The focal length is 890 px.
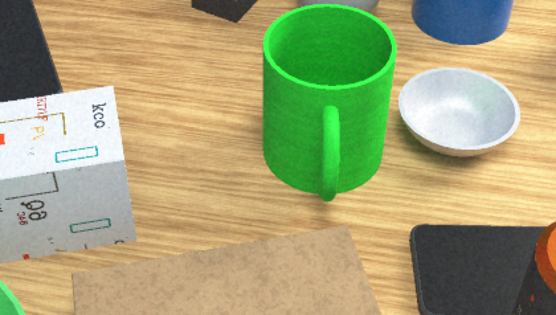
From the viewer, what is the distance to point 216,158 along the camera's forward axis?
0.606 metres

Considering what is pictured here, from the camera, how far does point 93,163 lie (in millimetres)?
498

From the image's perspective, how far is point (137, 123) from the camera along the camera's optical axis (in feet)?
2.059

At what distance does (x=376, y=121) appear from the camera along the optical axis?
555 mm

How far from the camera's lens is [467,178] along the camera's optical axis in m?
0.598

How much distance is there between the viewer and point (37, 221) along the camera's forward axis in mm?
522

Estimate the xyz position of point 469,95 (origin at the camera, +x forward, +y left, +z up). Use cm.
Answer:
(63.5, -13.4, 4.4)

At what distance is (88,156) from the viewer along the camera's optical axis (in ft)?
1.645

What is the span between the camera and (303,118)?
1.767 ft

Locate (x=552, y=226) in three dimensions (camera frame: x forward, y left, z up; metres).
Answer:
(0.402, -0.119, -0.030)

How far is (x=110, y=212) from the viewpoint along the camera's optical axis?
531mm
